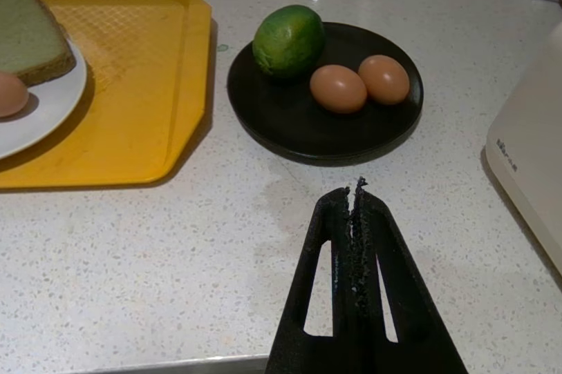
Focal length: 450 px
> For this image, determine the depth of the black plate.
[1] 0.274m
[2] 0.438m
2
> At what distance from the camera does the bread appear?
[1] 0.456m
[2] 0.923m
1
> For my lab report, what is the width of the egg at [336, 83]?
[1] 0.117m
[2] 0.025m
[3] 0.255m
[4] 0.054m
4
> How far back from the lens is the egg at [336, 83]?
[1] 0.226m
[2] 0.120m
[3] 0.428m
3
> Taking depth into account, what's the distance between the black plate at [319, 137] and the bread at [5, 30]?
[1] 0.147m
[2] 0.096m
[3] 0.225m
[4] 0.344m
4
